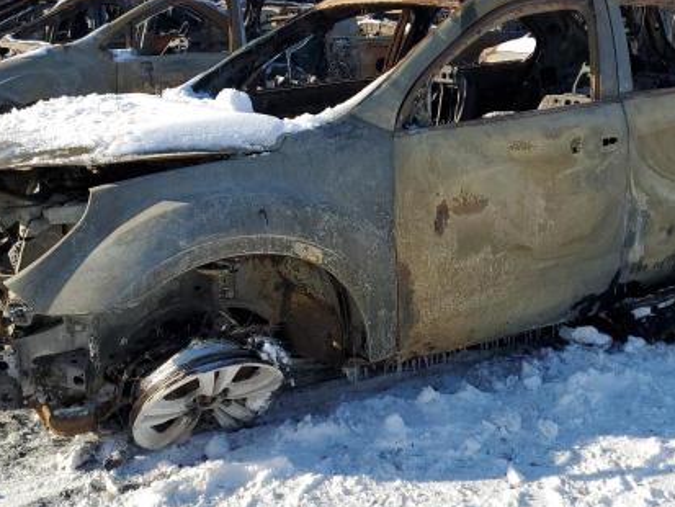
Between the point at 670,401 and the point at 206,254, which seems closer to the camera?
the point at 206,254

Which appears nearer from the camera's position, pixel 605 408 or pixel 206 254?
pixel 206 254

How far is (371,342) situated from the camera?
144 inches

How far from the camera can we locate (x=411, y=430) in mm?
3710

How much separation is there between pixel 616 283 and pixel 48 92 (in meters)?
5.44

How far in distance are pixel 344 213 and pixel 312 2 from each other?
6410 millimetres

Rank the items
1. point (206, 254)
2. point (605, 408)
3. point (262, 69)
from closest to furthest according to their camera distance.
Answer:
1. point (206, 254)
2. point (605, 408)
3. point (262, 69)

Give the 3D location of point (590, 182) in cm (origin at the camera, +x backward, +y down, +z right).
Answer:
(-399, -32, 115)

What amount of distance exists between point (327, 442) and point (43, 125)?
1.80 meters

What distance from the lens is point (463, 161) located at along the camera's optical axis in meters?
3.69

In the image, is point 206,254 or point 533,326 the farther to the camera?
point 533,326

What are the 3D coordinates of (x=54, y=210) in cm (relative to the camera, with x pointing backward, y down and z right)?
(-340, -16, -106)

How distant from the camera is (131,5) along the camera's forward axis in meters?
9.26

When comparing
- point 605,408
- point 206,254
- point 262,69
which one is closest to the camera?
point 206,254

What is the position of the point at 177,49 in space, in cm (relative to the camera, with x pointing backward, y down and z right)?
(-882, -201, -158)

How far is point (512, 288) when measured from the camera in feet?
12.9

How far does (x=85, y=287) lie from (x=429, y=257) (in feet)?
4.52

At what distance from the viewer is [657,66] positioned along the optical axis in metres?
5.78

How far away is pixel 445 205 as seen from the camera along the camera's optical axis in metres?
3.67

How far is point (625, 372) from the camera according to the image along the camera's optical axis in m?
4.15

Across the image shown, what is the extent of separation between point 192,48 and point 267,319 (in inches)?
222

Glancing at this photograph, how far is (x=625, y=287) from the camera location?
14.2 feet

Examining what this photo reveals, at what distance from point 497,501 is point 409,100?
1611mm
